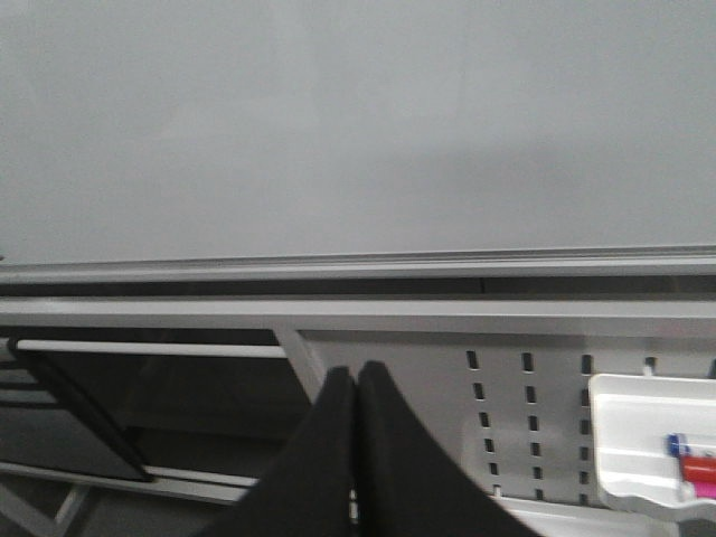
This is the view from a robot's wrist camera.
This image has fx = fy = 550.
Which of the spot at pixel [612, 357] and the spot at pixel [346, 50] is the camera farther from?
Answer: spot at pixel [612, 357]
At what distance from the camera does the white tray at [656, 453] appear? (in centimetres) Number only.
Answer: 35.9
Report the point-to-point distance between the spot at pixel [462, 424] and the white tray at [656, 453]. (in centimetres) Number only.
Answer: 15.8
